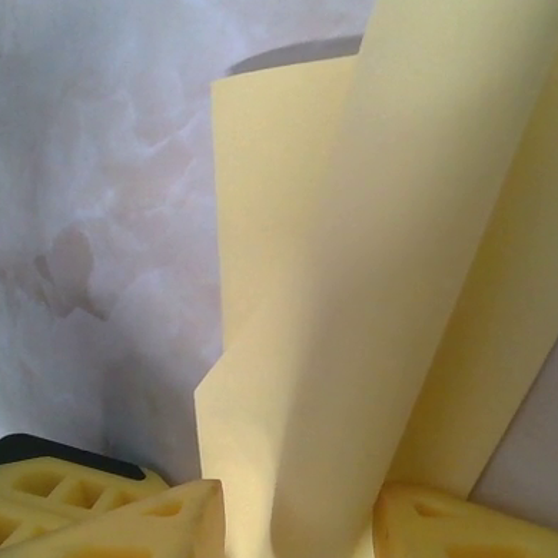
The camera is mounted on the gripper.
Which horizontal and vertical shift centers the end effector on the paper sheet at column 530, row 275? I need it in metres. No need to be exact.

0.03 meters to the right, then 0.04 meters up.

